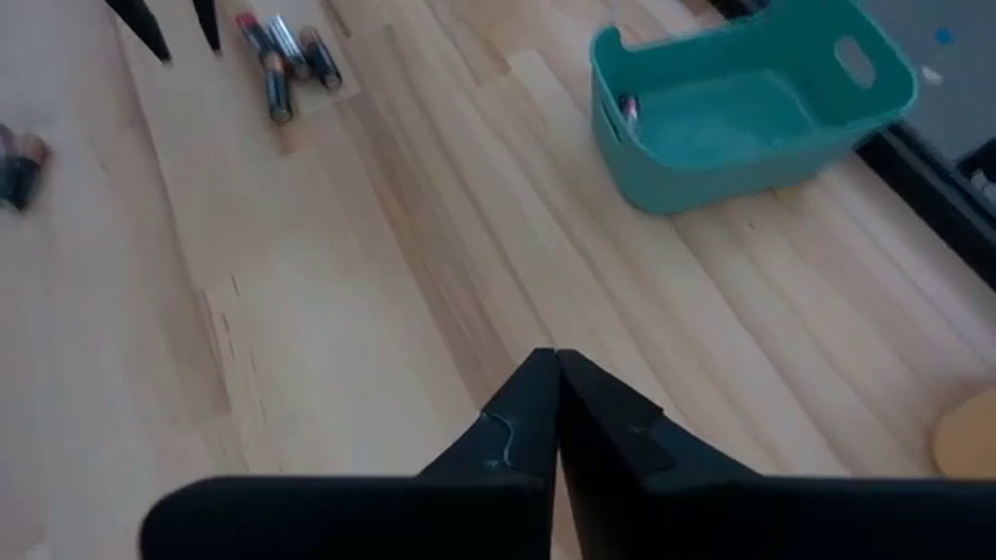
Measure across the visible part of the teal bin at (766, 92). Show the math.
Physical size ~ 15.8 cm
Edge pixels: (595, 128), (913, 74)
Size in pixels = sqrt((913 - 595)**2 + (128 - 74)**2) = 323 px
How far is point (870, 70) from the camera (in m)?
0.278
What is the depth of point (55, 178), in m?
0.310
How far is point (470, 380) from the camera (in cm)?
25.5
